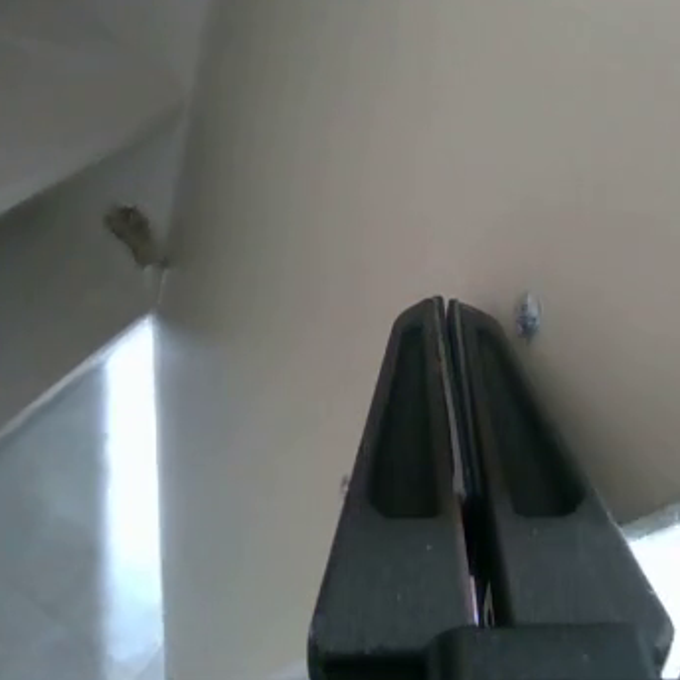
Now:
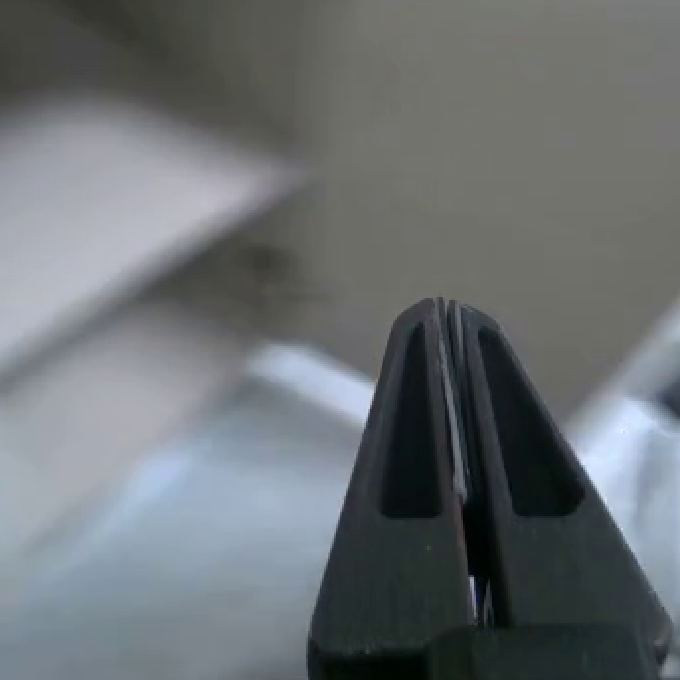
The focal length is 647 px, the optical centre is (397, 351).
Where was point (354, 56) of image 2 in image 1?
out of view
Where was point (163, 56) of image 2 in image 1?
out of view
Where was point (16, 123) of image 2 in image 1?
out of view
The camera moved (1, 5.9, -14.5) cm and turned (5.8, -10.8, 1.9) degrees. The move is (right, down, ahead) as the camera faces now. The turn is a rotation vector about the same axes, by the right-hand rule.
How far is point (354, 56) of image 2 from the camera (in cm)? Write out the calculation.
In image 1: out of view, so can't triangulate
Depth ≈ 52.9 cm
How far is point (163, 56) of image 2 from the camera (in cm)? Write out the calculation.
In image 1: out of view, so can't triangulate
Depth ≈ 65.6 cm
